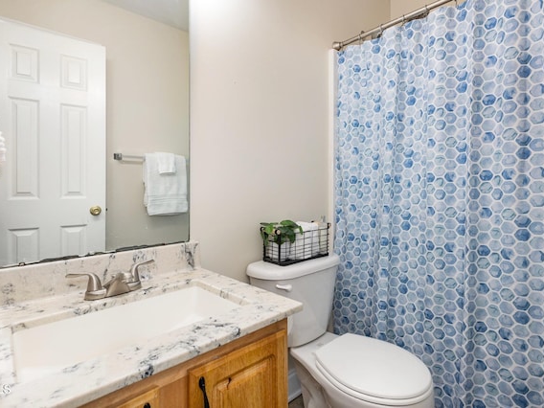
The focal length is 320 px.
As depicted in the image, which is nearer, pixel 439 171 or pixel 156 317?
pixel 156 317

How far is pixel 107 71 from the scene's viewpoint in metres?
1.10

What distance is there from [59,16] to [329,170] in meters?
1.37

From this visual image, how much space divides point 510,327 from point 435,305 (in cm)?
29

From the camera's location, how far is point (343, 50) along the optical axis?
5.96 ft

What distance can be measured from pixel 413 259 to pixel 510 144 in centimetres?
64

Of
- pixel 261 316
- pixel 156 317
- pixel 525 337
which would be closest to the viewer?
pixel 261 316

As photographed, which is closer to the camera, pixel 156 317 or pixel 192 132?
pixel 156 317

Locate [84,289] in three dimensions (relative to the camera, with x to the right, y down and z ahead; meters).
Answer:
(-0.59, 0.27, 1.03)

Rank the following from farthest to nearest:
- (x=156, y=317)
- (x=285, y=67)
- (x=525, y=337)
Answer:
(x=285, y=67) > (x=525, y=337) > (x=156, y=317)

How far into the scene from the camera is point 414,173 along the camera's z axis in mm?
1508

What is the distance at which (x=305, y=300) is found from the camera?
1436 millimetres

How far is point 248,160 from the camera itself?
4.84 feet

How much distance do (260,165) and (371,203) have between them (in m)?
0.64

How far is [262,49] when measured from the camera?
4.97 ft

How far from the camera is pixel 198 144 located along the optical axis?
1314 millimetres

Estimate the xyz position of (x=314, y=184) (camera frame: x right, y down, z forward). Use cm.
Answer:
(24, -11, 179)

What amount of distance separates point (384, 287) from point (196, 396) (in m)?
1.15

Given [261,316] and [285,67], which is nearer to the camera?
[261,316]

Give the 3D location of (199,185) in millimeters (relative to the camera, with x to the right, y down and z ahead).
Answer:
(-297, -77, 1323)

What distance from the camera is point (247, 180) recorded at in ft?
4.85

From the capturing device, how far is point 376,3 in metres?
2.17

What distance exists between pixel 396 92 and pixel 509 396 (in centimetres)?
142
